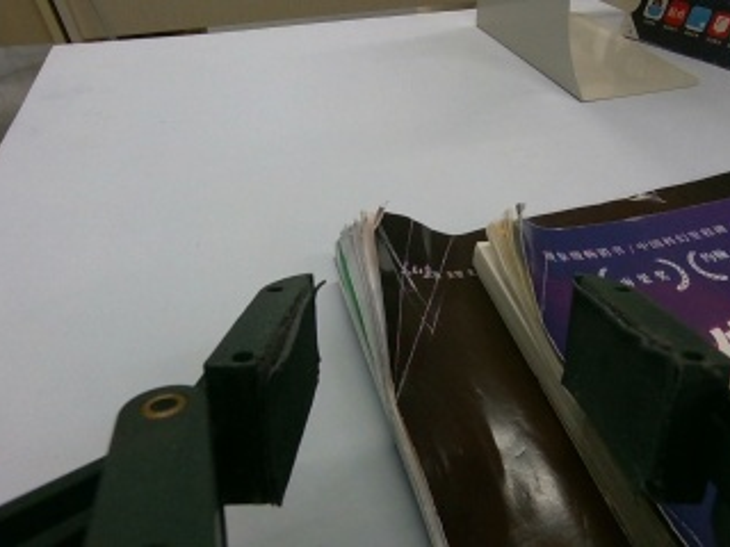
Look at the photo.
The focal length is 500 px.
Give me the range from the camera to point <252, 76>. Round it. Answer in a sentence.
In camera coordinates, point <252, 76> has a depth of 30 centimetres.

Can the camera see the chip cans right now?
No

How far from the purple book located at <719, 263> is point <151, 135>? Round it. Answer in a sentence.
The purple book located at <719, 263> lies at a distance from point <151, 135> of about 25 centimetres.

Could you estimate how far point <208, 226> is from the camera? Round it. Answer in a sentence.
From the lens, point <208, 226> is about 20 centimetres away.

